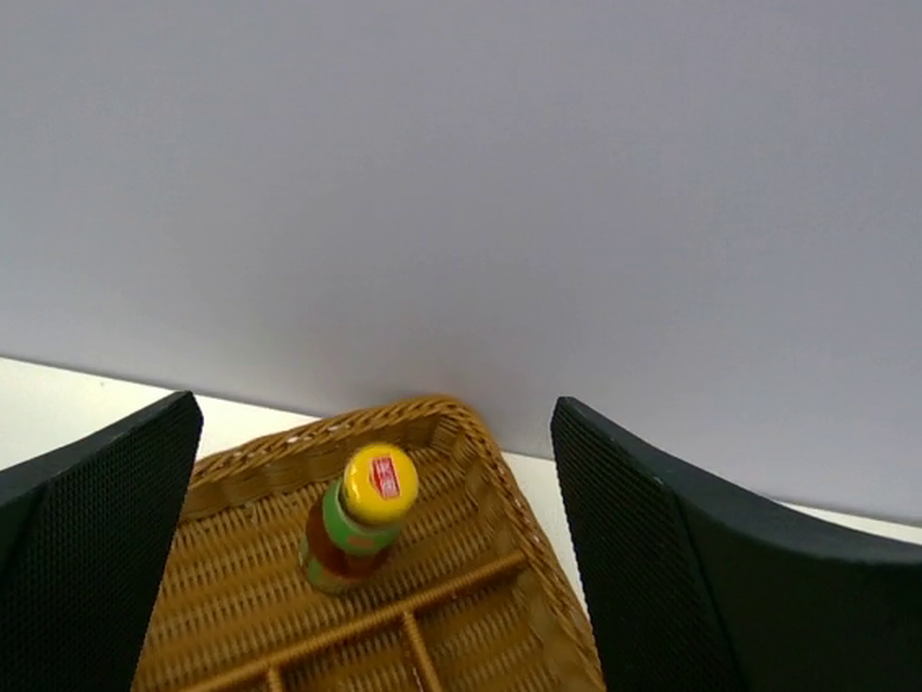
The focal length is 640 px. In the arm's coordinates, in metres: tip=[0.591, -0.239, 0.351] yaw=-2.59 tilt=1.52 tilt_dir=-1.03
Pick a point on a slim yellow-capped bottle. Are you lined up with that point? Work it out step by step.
Slim yellow-capped bottle: pixel (354, 518)
Spot straight below the gripper: (307, 636)
Offset right in the picture ≈ 0.013 m
Offset up in the picture ≈ 0.030 m
Picture right, in the arm's axes = (cos(yaw), sin(yaw)) = (cos(-2.59), sin(-2.59)) = (-0.852, -0.524)
Picture up, in the arm's axes = (-sin(yaw), cos(yaw)) = (0.524, -0.852)
Move = offset right × picture right + offset up × picture up = 0.013 × (-0.852, -0.524) + 0.030 × (0.524, -0.852) = (0.005, -0.032) m
New position = tip + move = (0.591, -0.239) + (0.005, -0.032) = (0.596, -0.271) m
Length of the move = √(0.005² + (-0.032)²) = 0.032 m
Lined up (within 0.02 m)? 0.032 ≥ 0.02, so no
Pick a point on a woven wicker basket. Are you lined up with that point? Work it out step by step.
Woven wicker basket: pixel (506, 498)
Spot straight below the gripper: (307, 636)
Offset right in the picture ≈ 0.127 m
Offset up in the picture ≈ 0.092 m
Picture right, in the arm's axes = (cos(yaw), sin(yaw)) = (cos(-2.59), sin(-2.59)) = (-0.852, -0.524)
Picture up, in the arm's axes = (-sin(yaw), cos(yaw)) = (0.524, -0.852)
Move = offset right × picture right + offset up × picture up = 0.127 × (-0.852, -0.524) + 0.092 × (0.524, -0.852) = (-0.060, -0.145) m
New position = tip + move = (0.591, -0.239) + (-0.060, -0.145) = (0.531, -0.384) m
Length of the move = √((-0.060)² + (-0.145)²) = 0.157 m
Lined up (within 0.02 m)? 0.157 ≥ 0.02, so no
